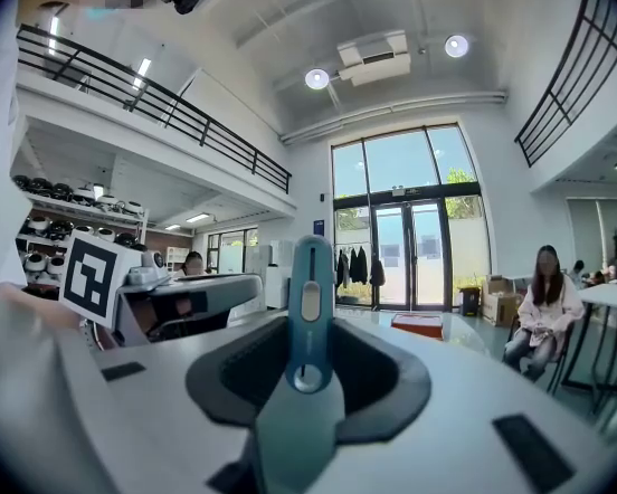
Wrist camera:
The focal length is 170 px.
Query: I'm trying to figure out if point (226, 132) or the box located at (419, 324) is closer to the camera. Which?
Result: The box located at (419, 324)
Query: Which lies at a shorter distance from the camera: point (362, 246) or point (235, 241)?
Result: Point (362, 246)
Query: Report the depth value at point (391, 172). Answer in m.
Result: 3.54 m
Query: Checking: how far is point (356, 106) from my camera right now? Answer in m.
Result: 3.48 m
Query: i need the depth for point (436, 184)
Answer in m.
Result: 2.99 m
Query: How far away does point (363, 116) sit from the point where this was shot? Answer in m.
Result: 3.34 m
